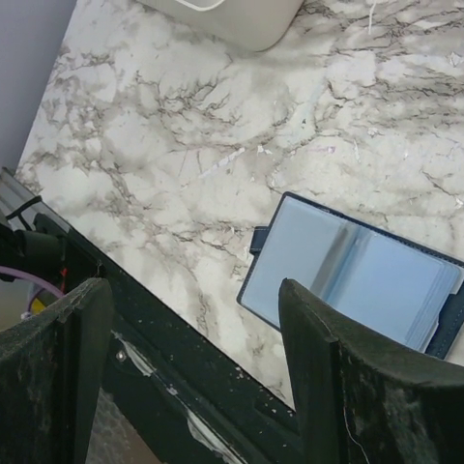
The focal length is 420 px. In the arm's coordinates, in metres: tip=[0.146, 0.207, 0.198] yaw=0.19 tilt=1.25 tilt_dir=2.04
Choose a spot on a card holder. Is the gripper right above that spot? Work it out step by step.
Card holder: at (457, 304)
Where the gripper would land: (380, 317)
Offset right in the picture ≈ 0.049 m
Offset up in the picture ≈ 0.004 m
Picture right, in the arm's axes = (cos(yaw), sin(yaw)) = (cos(0.19), sin(0.19)) = (0.982, 0.189)
Picture up, in the arm's axes = (-sin(yaw), cos(yaw)) = (-0.189, 0.982)
Move = offset right * picture right + offset up * picture up = 0.049 * (0.982, 0.189) + 0.004 * (-0.189, 0.982) = (0.047, 0.013) m
New position = tip + move = (0.146, 0.207) + (0.047, 0.013) = (0.193, 0.220) m
Length of the move = sqrt(0.047^2 + 0.013^2) = 0.049 m
Lined up (within 0.02 m)? 0.049 >= 0.02, so no
